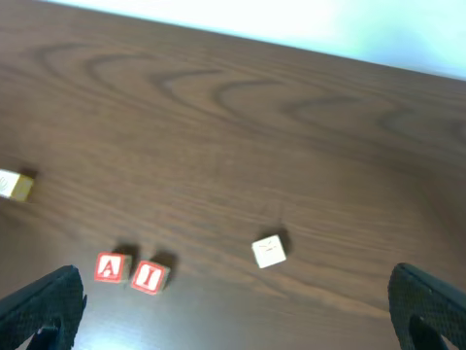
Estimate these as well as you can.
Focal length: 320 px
> To put a marker next to the cube at pixel <150, 275> on the side farthest from the block at pixel <267, 248>, should it go on the left or right of the cube at pixel <150, 275> in the photo?
left
> Where should a text box go to avoid covering the cube at pixel <150, 275>, right or left?
right
